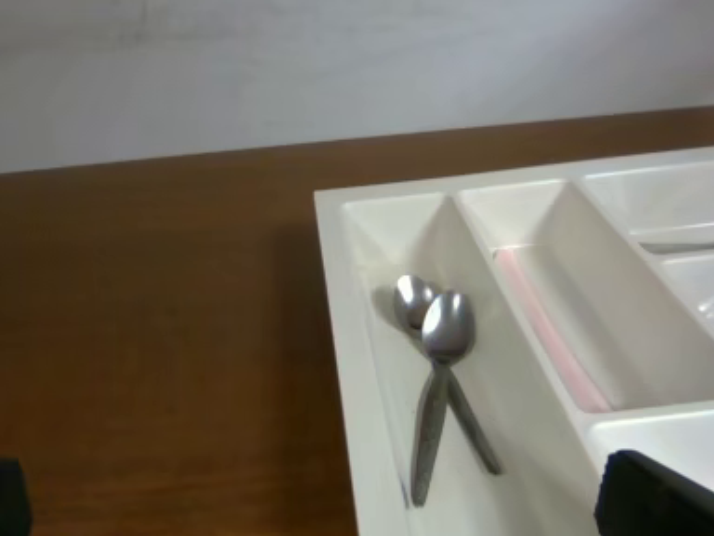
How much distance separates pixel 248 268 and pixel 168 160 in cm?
23.3

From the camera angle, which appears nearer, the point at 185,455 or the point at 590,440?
the point at 590,440

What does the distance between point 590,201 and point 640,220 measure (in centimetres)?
6.7

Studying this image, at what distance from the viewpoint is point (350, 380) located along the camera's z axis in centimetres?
26.6

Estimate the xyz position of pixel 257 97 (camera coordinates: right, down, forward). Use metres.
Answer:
(-0.100, -0.170, 0.598)

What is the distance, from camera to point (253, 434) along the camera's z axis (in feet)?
1.028

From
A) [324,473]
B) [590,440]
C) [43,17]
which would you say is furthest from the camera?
[43,17]

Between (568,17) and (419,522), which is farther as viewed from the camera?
(568,17)

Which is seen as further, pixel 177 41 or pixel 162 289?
pixel 177 41

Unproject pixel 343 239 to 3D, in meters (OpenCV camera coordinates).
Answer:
(-0.009, -0.018, 0.370)

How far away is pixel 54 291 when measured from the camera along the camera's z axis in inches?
16.97

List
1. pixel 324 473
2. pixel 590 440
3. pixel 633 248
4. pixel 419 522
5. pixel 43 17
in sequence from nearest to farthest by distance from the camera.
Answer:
pixel 590 440, pixel 419 522, pixel 324 473, pixel 633 248, pixel 43 17

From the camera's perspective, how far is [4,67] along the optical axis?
0.563m

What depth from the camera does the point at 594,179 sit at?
41.7 cm

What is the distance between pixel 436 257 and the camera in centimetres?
41.7

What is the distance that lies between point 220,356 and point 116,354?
0.068m

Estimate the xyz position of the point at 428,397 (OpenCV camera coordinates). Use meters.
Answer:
(0.038, 0.069, 0.325)

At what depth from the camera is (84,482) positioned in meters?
0.292

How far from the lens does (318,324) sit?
0.384m

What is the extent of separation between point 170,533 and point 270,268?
209 mm

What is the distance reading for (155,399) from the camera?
33.7 centimetres

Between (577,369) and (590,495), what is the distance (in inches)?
4.63

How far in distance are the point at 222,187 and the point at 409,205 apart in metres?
0.216
